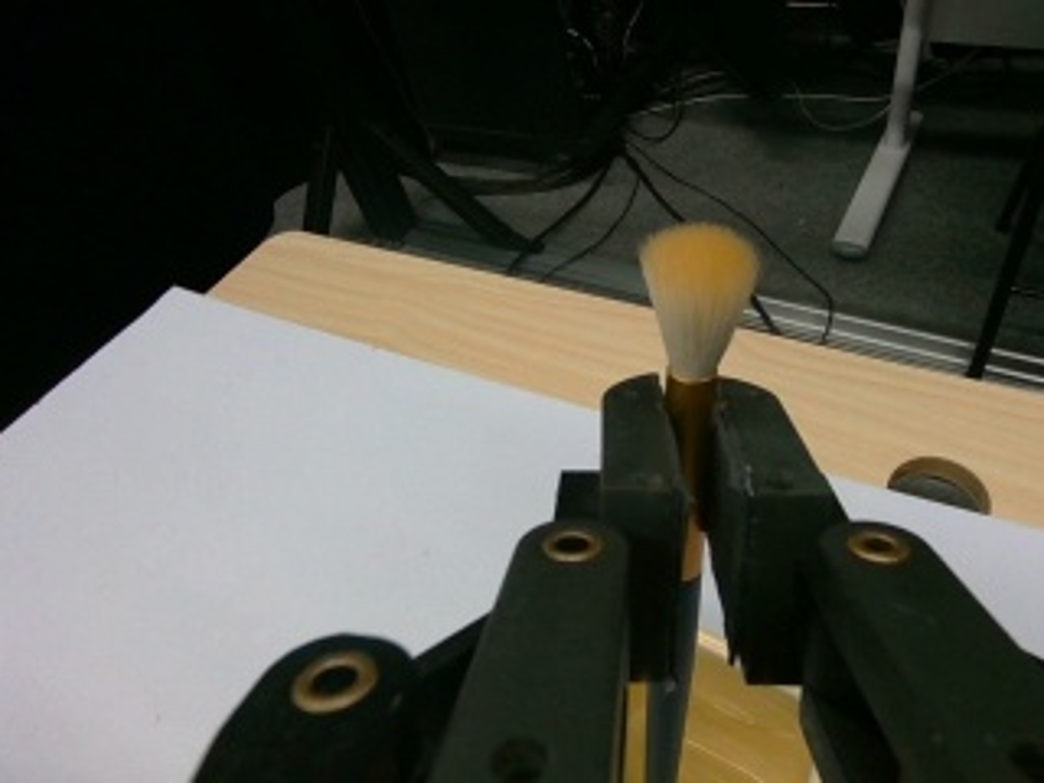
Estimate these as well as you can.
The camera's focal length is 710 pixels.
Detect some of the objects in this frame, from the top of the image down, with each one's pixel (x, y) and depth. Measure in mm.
1. black cable: [562, 174], 1715 mm
2. white metal table leg: [872, 194], 1454 mm

